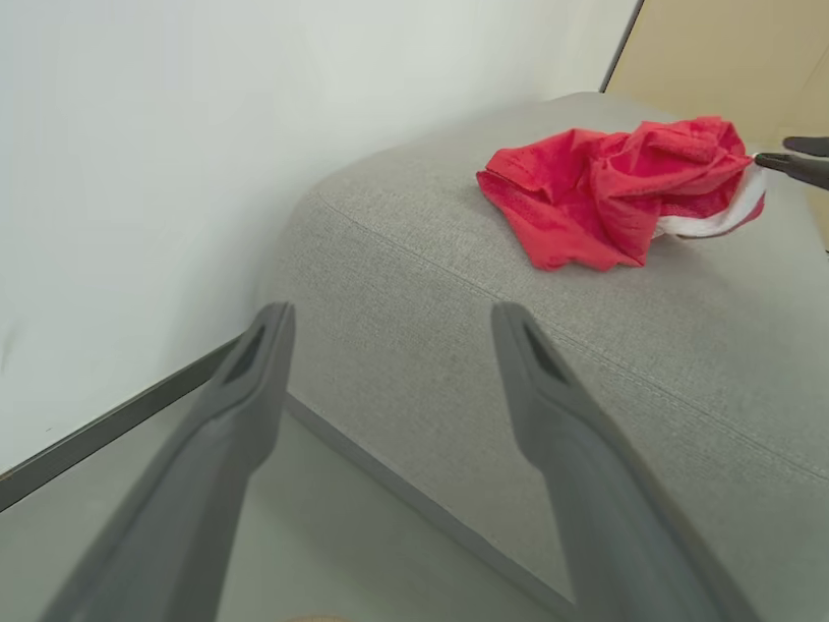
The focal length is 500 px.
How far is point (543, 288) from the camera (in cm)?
39.8
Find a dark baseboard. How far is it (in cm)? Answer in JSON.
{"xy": [90, 440], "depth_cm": 52.8}
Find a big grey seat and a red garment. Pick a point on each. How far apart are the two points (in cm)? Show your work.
Big grey seat: pixel (704, 340), depth ≈ 37.0 cm
Red garment: pixel (587, 187), depth ≈ 41.9 cm
Offset in the image plane ≈ 13.9 cm
Depth offset = 41.9 - 37.0 = 4.9 cm
Distance = sqrt(offset in the image plane^2 + depth offset^2) = sqrt(13.9^2 + 4.9^2) = 14.7 cm
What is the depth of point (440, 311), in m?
0.411
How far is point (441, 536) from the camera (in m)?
0.558
